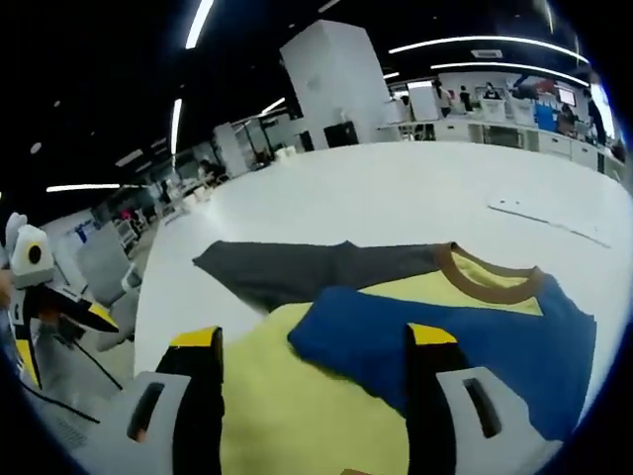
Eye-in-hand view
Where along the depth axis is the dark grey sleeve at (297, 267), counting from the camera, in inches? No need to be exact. I'd estimate 11in.
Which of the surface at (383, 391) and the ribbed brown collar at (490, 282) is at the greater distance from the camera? It would be the ribbed brown collar at (490, 282).
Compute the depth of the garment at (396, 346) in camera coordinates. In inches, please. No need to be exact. 6in.
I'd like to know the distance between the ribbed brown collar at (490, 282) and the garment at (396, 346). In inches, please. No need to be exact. Roughly 5in.
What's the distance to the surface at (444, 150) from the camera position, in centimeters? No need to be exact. I'd say 59cm.
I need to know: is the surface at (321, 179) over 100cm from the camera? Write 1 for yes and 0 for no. 0
